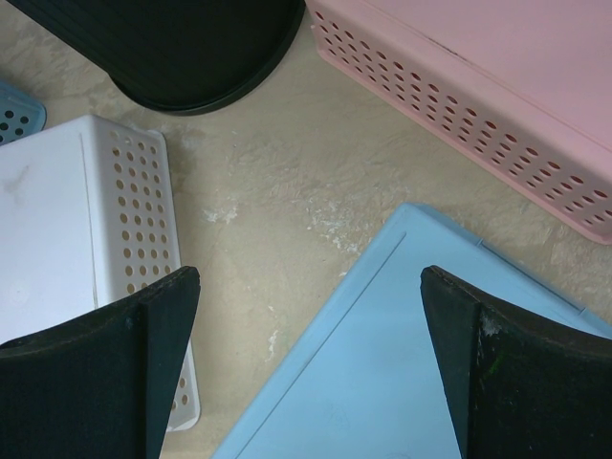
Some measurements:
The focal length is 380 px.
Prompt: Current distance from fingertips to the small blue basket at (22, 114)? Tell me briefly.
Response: Something like 44.6 centimetres.

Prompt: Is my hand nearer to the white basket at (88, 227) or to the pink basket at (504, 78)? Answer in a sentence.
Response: The pink basket is the nearer one.

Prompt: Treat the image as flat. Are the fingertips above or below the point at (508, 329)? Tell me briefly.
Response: The fingertips appear above the point at (508, 329) in the image.

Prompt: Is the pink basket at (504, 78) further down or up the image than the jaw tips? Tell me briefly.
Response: In the image, the pink basket at (504, 78) appears further up.

